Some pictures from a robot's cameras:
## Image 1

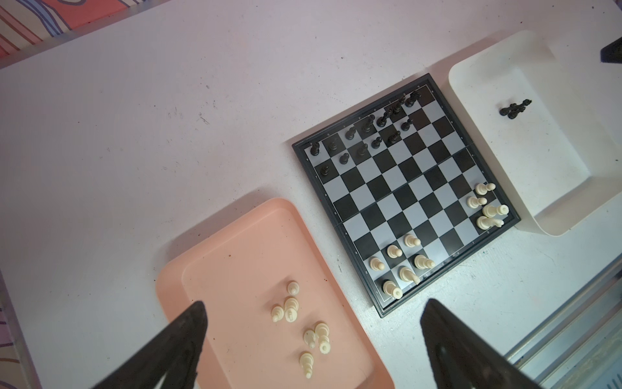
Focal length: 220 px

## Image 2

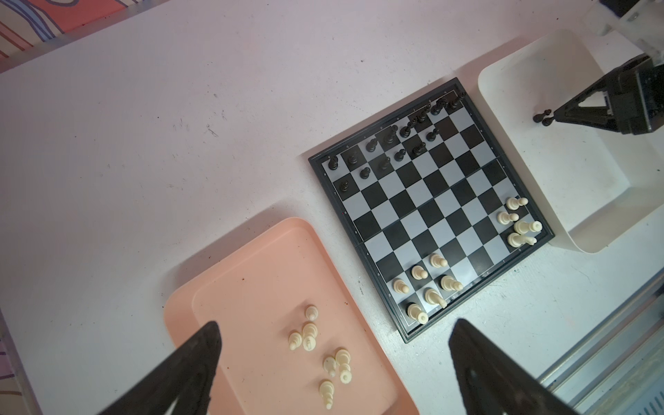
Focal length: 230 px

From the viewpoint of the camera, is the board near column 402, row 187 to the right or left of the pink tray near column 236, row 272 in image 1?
right
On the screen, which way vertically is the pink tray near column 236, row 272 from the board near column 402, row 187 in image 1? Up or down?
down
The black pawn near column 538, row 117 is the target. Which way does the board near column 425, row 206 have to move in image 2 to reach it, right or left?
right
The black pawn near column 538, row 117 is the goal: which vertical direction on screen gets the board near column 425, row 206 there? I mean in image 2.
up
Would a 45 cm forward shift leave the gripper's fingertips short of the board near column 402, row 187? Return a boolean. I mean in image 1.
false
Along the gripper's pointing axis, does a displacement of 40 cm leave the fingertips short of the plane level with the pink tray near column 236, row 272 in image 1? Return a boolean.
false
